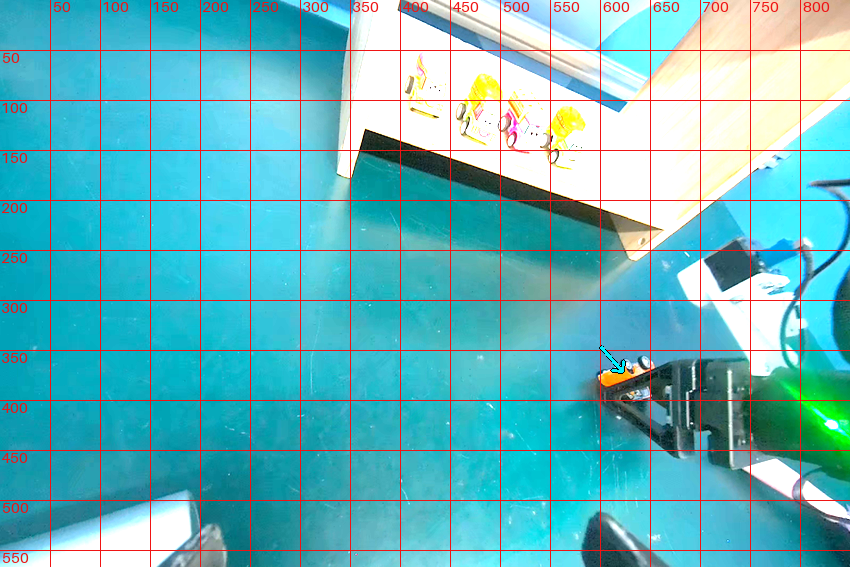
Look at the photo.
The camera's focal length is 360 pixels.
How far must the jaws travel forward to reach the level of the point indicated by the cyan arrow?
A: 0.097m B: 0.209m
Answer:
B
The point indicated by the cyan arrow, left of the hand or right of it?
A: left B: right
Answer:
B
